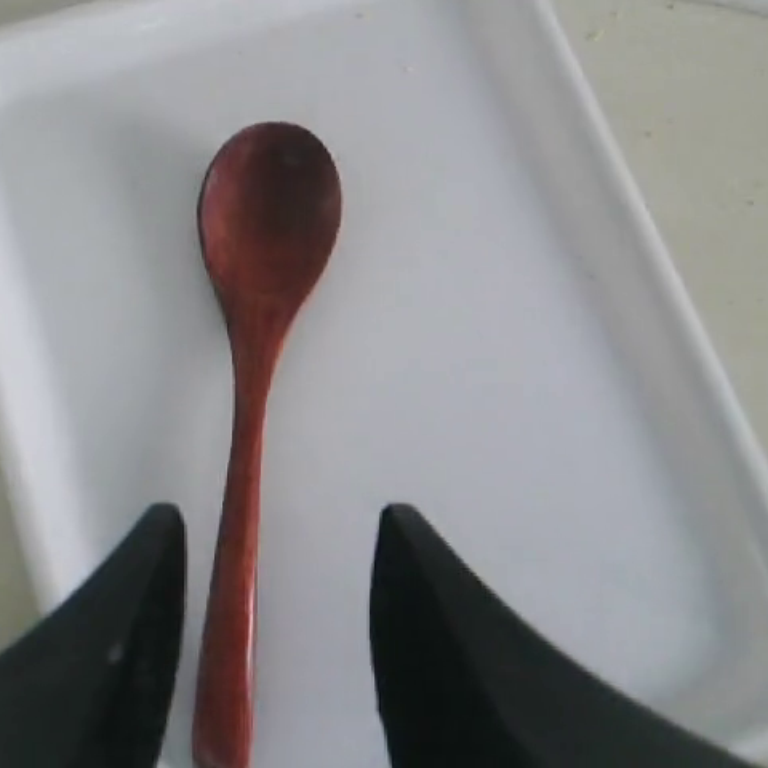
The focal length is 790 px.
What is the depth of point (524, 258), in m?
0.239
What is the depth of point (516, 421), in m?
0.228
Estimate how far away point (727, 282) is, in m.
0.242
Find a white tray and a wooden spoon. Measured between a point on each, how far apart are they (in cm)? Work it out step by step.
White tray: pixel (501, 367), depth ≈ 23.1 cm
Wooden spoon: pixel (269, 212), depth ≈ 22.3 cm
Offset across the image ≈ 8.1 cm
Depth offset = 23.1 - 22.3 = 0.8 cm
Distance = √(offset across the image² + depth offset²) = √(8.1² + 0.8²) = 8.1 cm
